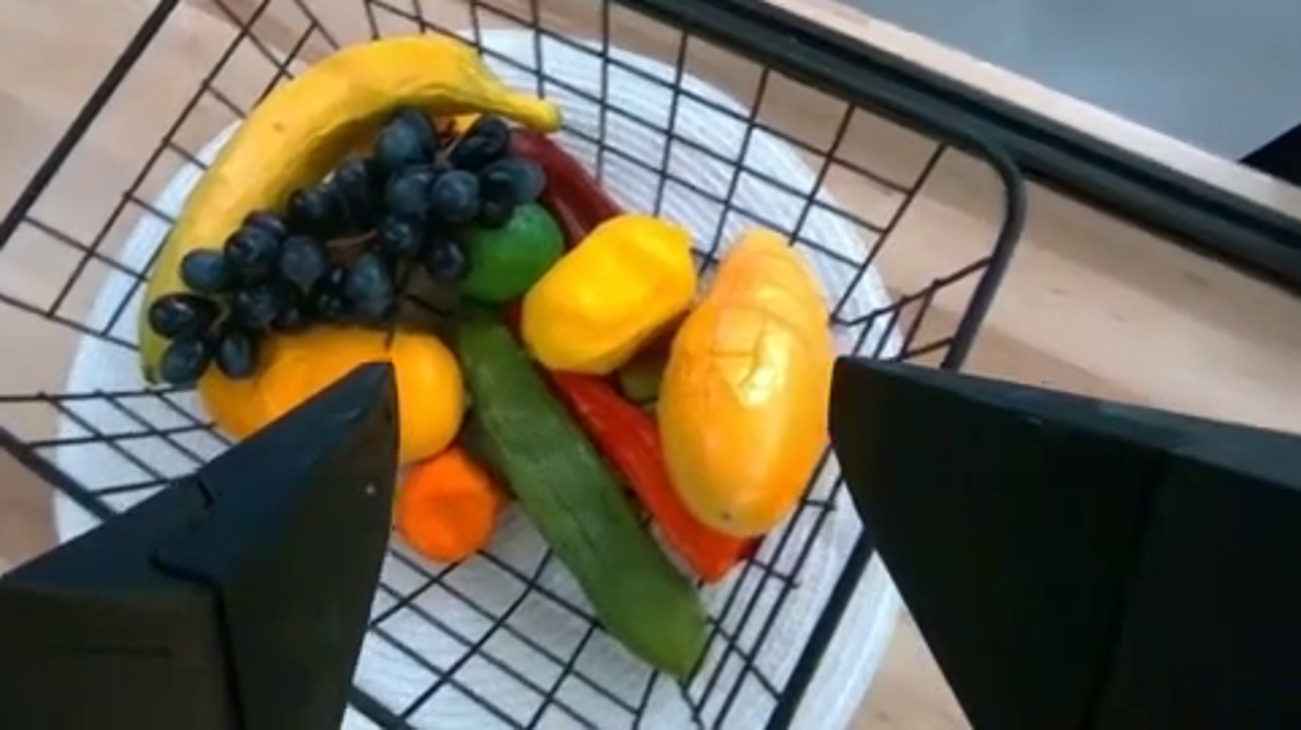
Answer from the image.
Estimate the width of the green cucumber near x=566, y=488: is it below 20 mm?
No.

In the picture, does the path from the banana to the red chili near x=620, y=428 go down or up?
Down.

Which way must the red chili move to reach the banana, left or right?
Left.

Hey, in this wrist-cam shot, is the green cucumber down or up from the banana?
Down.

